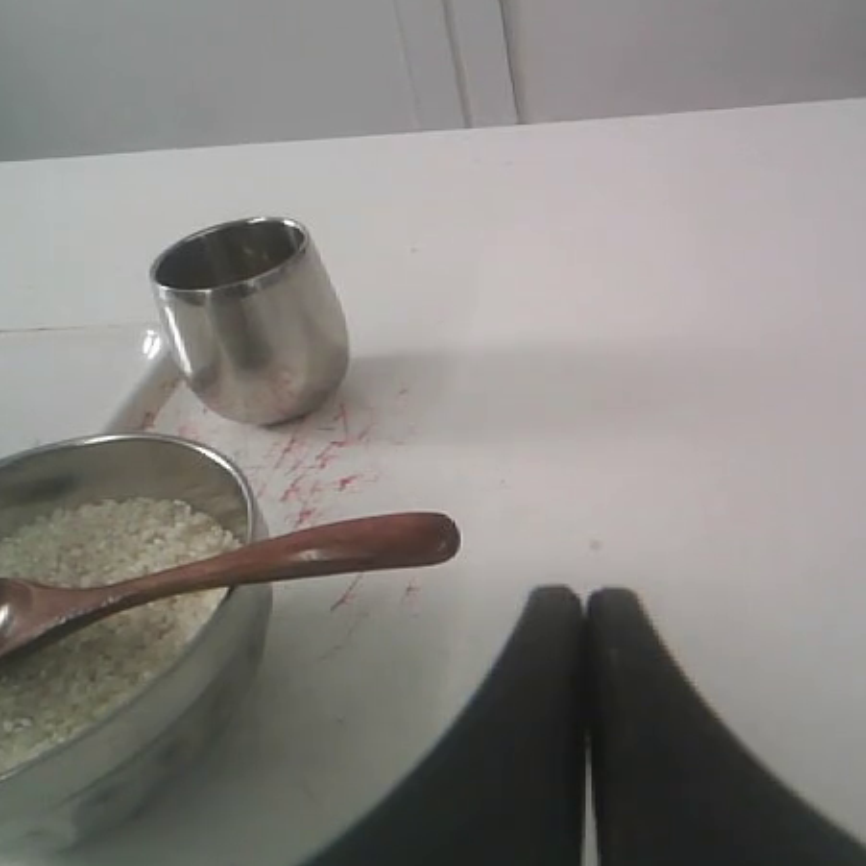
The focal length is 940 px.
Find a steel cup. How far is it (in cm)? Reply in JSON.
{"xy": [252, 321], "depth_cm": 40.6}
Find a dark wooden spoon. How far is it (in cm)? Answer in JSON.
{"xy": [250, 557], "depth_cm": 26.6}
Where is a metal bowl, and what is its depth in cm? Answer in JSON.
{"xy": [192, 657], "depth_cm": 25.2}
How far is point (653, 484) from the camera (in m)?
0.392
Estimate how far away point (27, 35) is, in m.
1.120
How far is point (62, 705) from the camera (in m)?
0.272
